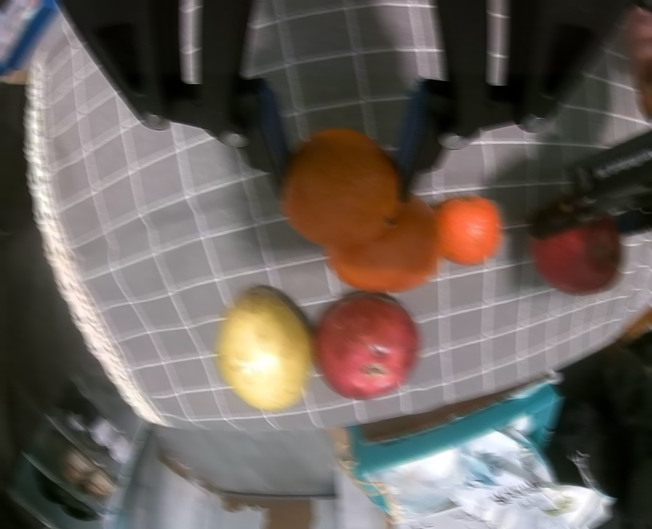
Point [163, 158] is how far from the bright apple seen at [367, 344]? 17.4 cm.
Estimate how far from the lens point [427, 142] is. 7.4 cm.
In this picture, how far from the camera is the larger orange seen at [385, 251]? 12.6 cm.
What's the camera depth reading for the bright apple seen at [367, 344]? 15.1 cm.
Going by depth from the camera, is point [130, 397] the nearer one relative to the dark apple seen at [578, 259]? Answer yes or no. No.
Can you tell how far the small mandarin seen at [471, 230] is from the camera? 14.1 cm.
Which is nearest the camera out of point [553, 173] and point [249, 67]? Point [249, 67].
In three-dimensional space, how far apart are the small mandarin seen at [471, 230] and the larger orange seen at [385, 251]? 5.7 cm.
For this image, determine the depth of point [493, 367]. 20.9 cm.
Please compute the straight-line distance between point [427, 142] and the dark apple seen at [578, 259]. 12.8 cm.
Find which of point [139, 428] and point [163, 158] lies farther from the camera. Point [139, 428].
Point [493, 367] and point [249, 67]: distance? 30.2 cm.
